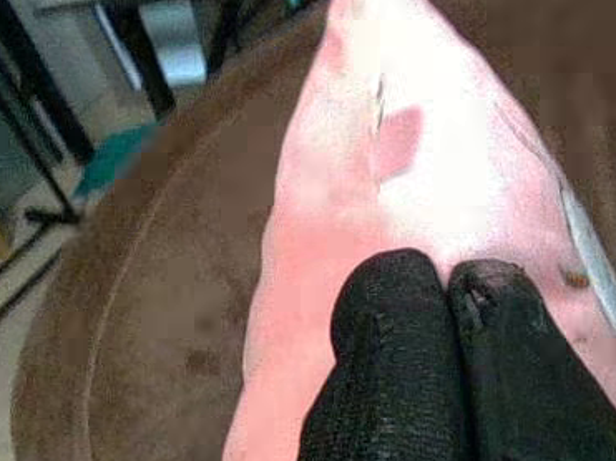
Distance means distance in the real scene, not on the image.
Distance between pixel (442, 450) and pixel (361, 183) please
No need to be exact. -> roughly 3 in
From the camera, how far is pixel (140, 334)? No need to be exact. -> roughly 19 in
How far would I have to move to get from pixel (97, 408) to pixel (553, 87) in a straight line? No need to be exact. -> roughly 15 in
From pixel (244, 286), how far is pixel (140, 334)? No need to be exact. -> roughly 3 in
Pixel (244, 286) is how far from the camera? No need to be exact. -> roughly 20 in
